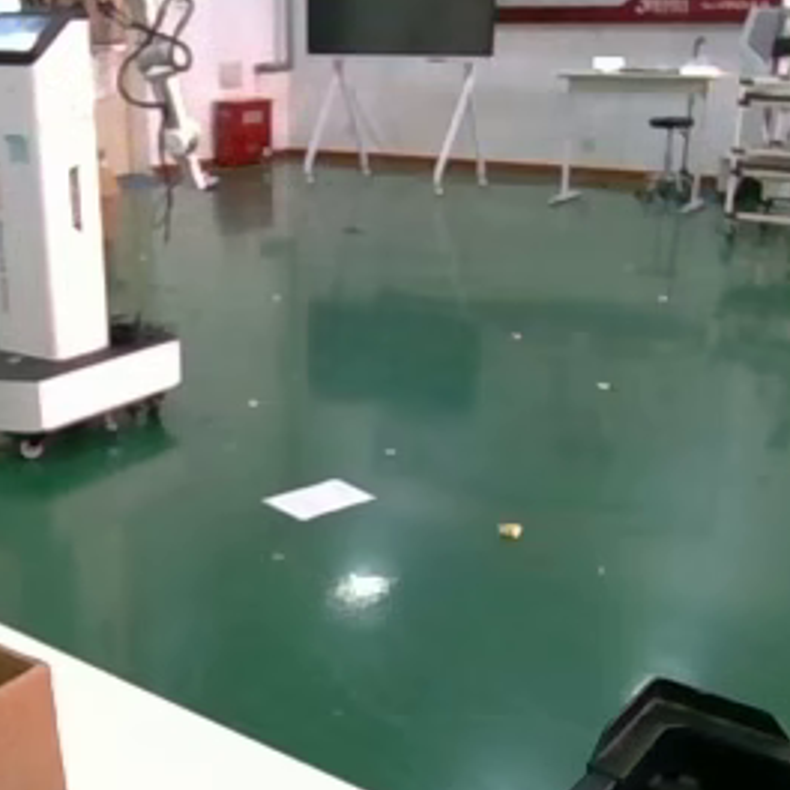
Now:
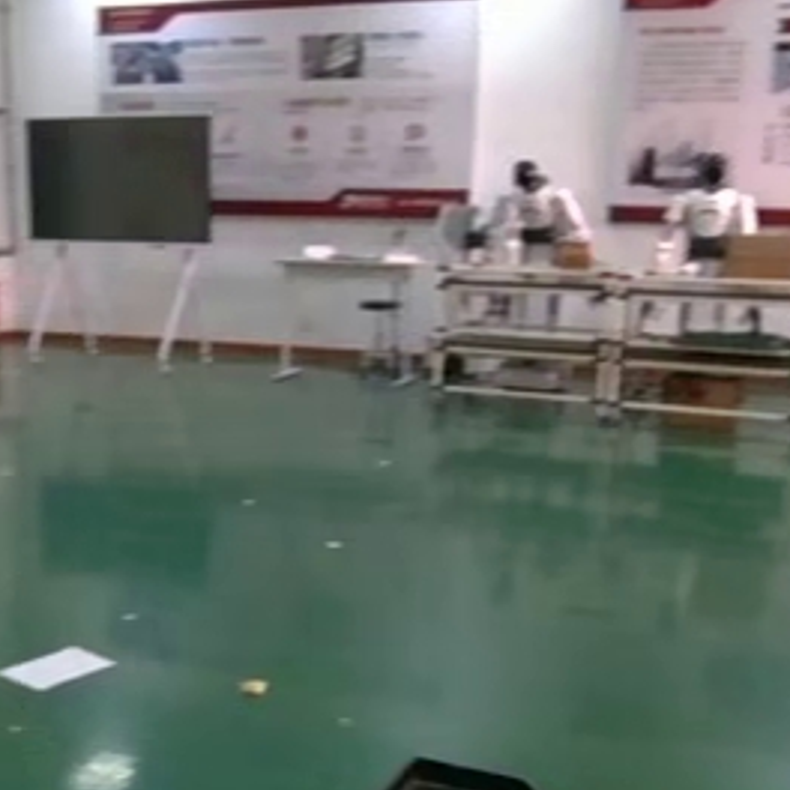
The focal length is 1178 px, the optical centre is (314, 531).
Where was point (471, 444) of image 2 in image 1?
[762, 278]
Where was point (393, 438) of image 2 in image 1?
[676, 269]
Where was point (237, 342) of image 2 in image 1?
[516, 162]
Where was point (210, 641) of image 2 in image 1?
[470, 480]
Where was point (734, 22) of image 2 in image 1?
out of view
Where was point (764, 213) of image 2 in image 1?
out of view
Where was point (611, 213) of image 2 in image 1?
out of view
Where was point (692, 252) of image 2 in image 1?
out of view
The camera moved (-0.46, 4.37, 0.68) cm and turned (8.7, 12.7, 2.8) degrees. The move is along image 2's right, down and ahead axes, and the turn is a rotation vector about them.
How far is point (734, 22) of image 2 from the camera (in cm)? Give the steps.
Match in image 1: out of view, so can't triangulate
Depth ≈ 625.7 cm
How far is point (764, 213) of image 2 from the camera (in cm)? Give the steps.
Match in image 1: out of view, so can't triangulate
Depth ≈ 639.4 cm
